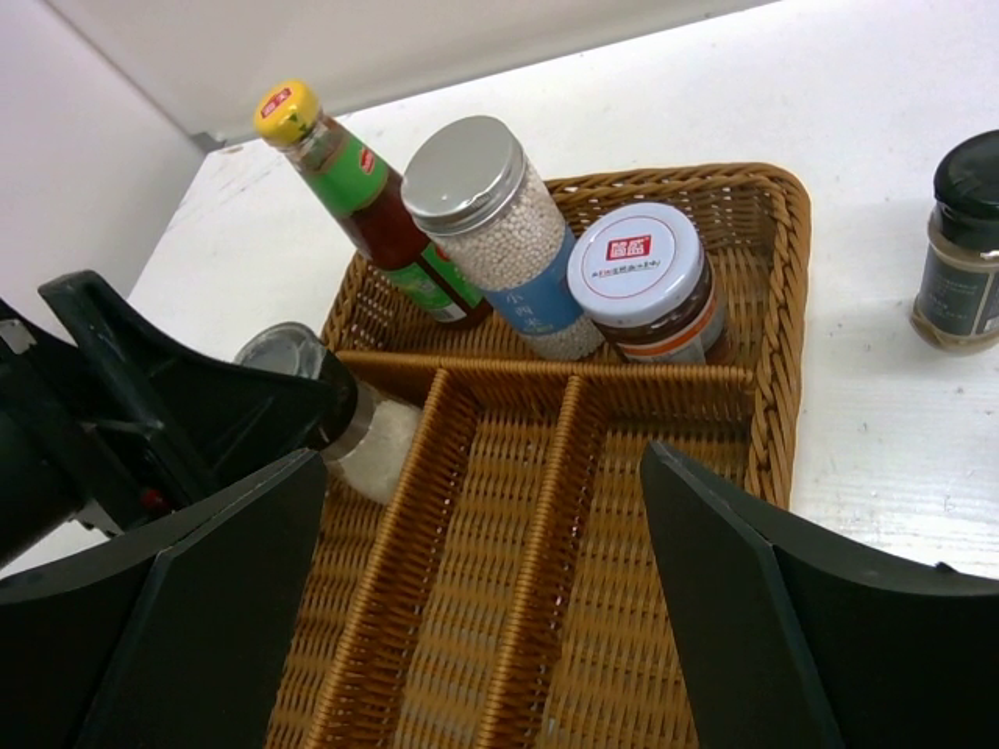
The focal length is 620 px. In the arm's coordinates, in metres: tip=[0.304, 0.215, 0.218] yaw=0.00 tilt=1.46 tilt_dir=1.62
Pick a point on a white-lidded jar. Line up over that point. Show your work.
White-lidded jar: at (643, 281)
Where the gripper would land: (669, 614)
Offset right in the picture ≈ 0.032 m (measured parallel to the ground, though from here the point appears left of the landing spot)
Offset up in the picture ≈ 0.116 m
Picture right, in the arm's axes = (cos(yaw), sin(yaw)) = (cos(0.00), sin(0.00)) = (1.000, 0.000)
Picture up, in the arm's axes = (-sin(yaw), cos(yaw)) = (0.000, 1.000)
Move = offset right × picture right + offset up × picture up = 0.032 × (1.000, 0.000) + 0.116 × (0.000, 1.000) = (0.032, 0.116) m
Goal = tip + move = (0.304, 0.215) + (0.032, 0.116) = (0.336, 0.331) m
Length of the move = √(0.032² + 0.116²) = 0.120 m
Lined up before the move (within 0.02 m)? 0.120 ≥ 0.02, so no
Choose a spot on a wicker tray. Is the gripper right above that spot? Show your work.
Wicker tray: at (487, 615)
Where the gripper would land: (669, 614)
Offset right in the picture ≈ -0.096 m
Offset up in the picture ≈ 0.009 m
Picture right, in the arm's axes = (cos(yaw), sin(yaw)) = (cos(0.00), sin(0.00)) = (1.000, 0.000)
Picture up, in the arm's axes = (-sin(yaw), cos(yaw)) = (0.000, 1.000)
Move = offset right × picture right + offset up × picture up = -0.096 × (1.000, 0.000) + 0.009 × (0.000, 1.000) = (-0.096, 0.009) m
Goal = tip + move = (0.304, 0.215) + (-0.096, 0.009) = (0.208, 0.224) m
Length of the move = √((-0.096)² + 0.009²) = 0.096 m
Lined up (within 0.02 m)? 0.096 ≥ 0.02, so no
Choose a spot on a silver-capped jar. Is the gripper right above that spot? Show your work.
Silver-capped jar: at (476, 195)
Where the gripper would land: (669, 614)
Offset right in the picture ≈ -0.022 m
Offset up in the picture ≈ 0.142 m
Picture right, in the arm's axes = (cos(yaw), sin(yaw)) = (cos(0.00), sin(0.00)) = (1.000, 0.000)
Picture up, in the arm's axes = (-sin(yaw), cos(yaw)) = (0.000, 1.000)
Move = offset right × picture right + offset up × picture up = -0.022 × (1.000, 0.000) + 0.142 × (0.000, 1.000) = (-0.022, 0.142) m
Goal = tip + move = (0.304, 0.215) + (-0.022, 0.142) = (0.282, 0.357) m
Length of the move = √((-0.022)² + 0.142²) = 0.144 m
Lined up (within 0.02 m)? 0.144 ≥ 0.02, so no
